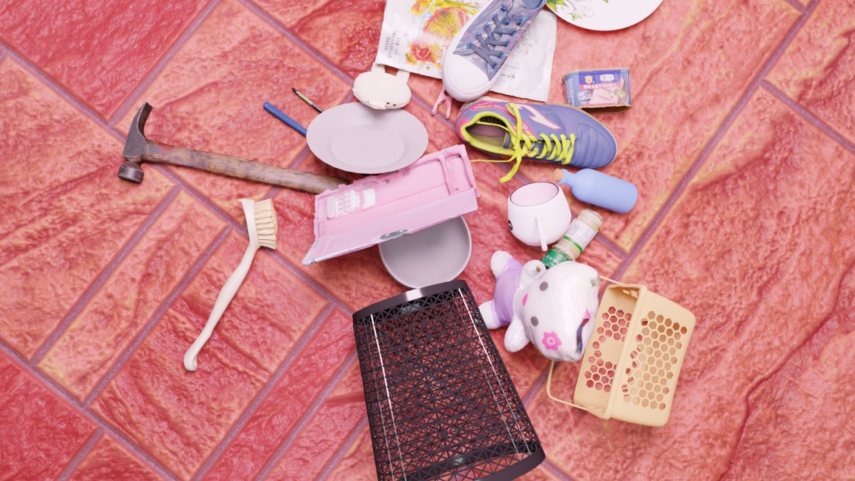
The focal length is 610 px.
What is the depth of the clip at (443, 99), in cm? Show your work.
Edge pixels: (442, 86), (436, 113)
Actual size ~ 4.3 cm
Size in pixels = sqrt((442 - 436)**2 + (113 - 86)**2) = 28 px
Distance = focal length * actual size / size in pixels = 610 * 4.3 / 28 = 93.7 cm
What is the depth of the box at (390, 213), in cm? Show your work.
Edge pixels: (303, 258), (478, 196)
Actual size ~ 24.7 cm
Size in pixels = sqrt((478 - 303)**2 + (258 - 196)**2) = 186 px
Distance = focal length * actual size / size in pixels = 610 * 24.7 / 186 = 81.0 cm
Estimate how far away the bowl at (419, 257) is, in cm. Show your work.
Edge pixels: (383, 266), (471, 236)
Actual size ~ 13.4 cm
Size in pixels = sqrt((471 - 383)**2 + (266 - 236)**2) = 93 px
Distance = focal length * actual size / size in pixels = 610 * 13.4 / 93 = 87.9 cm
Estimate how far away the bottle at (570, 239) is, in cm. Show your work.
Edge pixels: (595, 211), (548, 268)
Actual size ~ 10.9 cm
Size in pixels = sqrt((595 - 548)**2 + (268 - 211)**2) = 74 px
Distance = focal length * actual size / size in pixels = 610 * 10.9 / 74 = 89.9 cm
